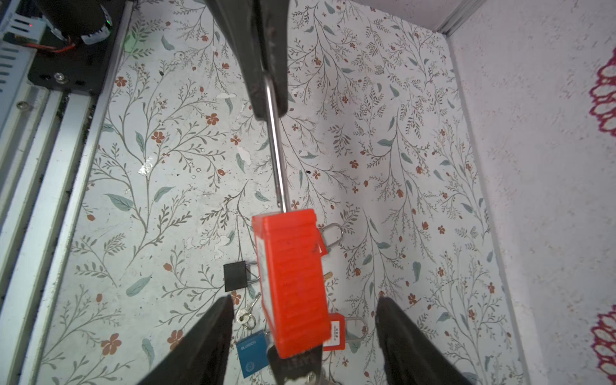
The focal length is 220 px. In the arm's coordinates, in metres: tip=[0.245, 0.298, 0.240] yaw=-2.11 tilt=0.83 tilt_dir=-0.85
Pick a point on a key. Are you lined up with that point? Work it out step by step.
Key: at (242, 312)
Where the gripper would land if lowered straight down: (303, 309)
Offset right in the picture ~ -0.010 m
Offset up in the picture ~ -0.041 m
Picture right, in the arm's axes = (cos(yaw), sin(yaw)) = (cos(-2.11), sin(-2.11)) = (-0.513, -0.858)
Picture up, in the arm's axes = (-sin(yaw), cos(yaw)) = (0.858, -0.513)
Move = offset right * picture right + offset up * picture up = -0.010 * (-0.513, -0.858) + (-0.041) * (0.858, -0.513) = (-0.030, 0.030) m
Goal = tip + move = (0.245, 0.298) + (-0.030, 0.030) = (0.215, 0.328) m
Distance to move = sqrt((-0.030)**2 + 0.030**2) = 0.042 m
Lined up (within 0.02 m)? 0.042 >= 0.02, so no
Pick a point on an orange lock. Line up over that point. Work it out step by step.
Orange lock: at (292, 249)
Where the gripper would land if lowered straight down: (303, 309)
Offset right in the picture ~ -0.012 m
Offset up in the picture ~ 0.023 m
Picture right, in the arm's axes = (cos(yaw), sin(yaw)) = (cos(-2.11), sin(-2.11)) = (-0.513, -0.858)
Picture up, in the arm's axes = (-sin(yaw), cos(yaw)) = (0.858, -0.513)
Move = offset right * picture right + offset up * picture up = -0.012 * (-0.513, -0.858) + 0.023 * (0.858, -0.513) = (0.026, -0.002) m
Goal = tip + move = (0.245, 0.298) + (0.026, -0.002) = (0.271, 0.296) m
Distance to move = sqrt(0.026**2 + (-0.002)**2) = 0.026 m
Lined up already (within 0.02 m)? 0.026 >= 0.02, so no
